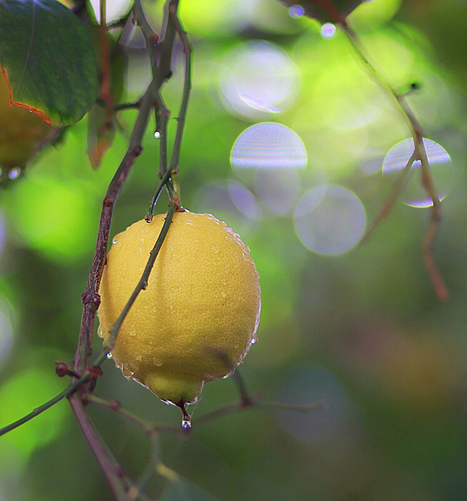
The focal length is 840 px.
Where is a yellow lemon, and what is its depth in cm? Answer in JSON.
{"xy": [180, 303], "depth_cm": 35.4}
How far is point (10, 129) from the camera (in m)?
0.421
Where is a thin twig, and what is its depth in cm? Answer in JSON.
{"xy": [103, 235], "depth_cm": 33.8}
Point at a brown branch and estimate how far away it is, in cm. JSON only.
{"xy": [390, 199], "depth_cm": 42.2}
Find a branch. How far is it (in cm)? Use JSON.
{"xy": [140, 283], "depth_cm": 32.8}
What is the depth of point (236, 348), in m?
0.369
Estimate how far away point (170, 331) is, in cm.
35.3
